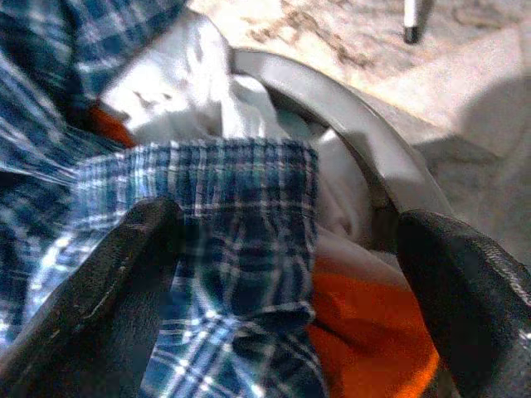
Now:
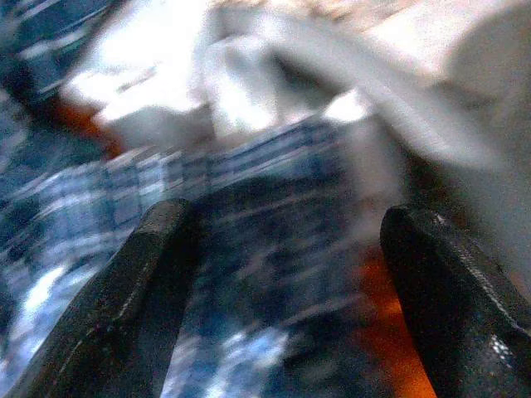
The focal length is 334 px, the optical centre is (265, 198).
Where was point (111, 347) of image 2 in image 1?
on the gripper
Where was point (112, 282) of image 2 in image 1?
on the gripper
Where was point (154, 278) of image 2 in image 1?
on the gripper
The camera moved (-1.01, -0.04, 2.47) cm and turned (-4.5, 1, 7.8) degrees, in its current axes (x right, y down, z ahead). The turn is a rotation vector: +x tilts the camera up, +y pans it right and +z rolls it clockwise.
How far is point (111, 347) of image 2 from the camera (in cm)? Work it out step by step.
Same point in image 1: it moves with the camera, so can't triangulate
Estimated depth ≈ 5.6 cm
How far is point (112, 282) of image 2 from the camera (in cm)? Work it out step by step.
Same point in image 1: it moves with the camera, so can't triangulate
Estimated depth ≈ 6.4 cm
